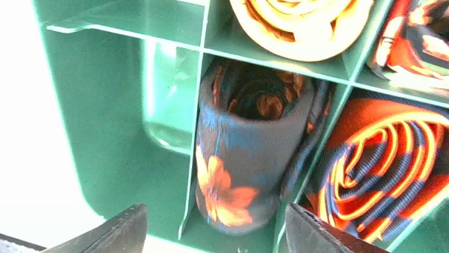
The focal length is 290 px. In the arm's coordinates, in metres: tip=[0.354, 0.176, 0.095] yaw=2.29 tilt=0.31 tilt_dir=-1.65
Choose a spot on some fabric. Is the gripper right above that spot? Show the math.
Fabric: at (301, 24)
Spot straight below the gripper: (215, 203)
Gap right in the picture ~ 0.031 m
Gap up in the picture ~ 0.082 m
Picture right, in the arm's axes = (cos(yaw), sin(yaw)) = (cos(2.29), sin(2.29)) = (-0.659, 0.752)
Picture up, in the arm's axes = (-sin(yaw), cos(yaw)) = (-0.752, -0.659)
Move = gap right * picture right + gap up * picture up = 0.031 * (-0.659, 0.752) + 0.082 * (-0.752, -0.659) = (-0.082, -0.031) m
New position = tip + move = (0.354, 0.176) + (-0.082, -0.031) = (0.272, 0.145) m
Length of the move = sqrt((-0.082)**2 + (-0.031)**2) = 0.088 m
Lined up (within 0.02 m)? 0.088 >= 0.02, so no
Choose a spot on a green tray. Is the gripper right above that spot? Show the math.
Green tray: at (130, 50)
Spot straight below the gripper: (215, 203)
Gap right in the picture ~ -0.067 m
Gap up in the picture ~ 0.054 m
Picture right, in the arm's axes = (cos(yaw), sin(yaw)) = (cos(2.29), sin(2.29)) = (-0.659, 0.752)
Picture up, in the arm's axes = (-sin(yaw), cos(yaw)) = (-0.752, -0.659)
Move = gap right * picture right + gap up * picture up = -0.067 * (-0.659, 0.752) + 0.054 * (-0.752, -0.659) = (0.004, -0.086) m
New position = tip + move = (0.354, 0.176) + (0.004, -0.086) = (0.358, 0.090) m
Length of the move = sqrt(0.004**2 + (-0.086)**2) = 0.086 m
Lined up (within 0.02 m)? 0.086 >= 0.02, so no
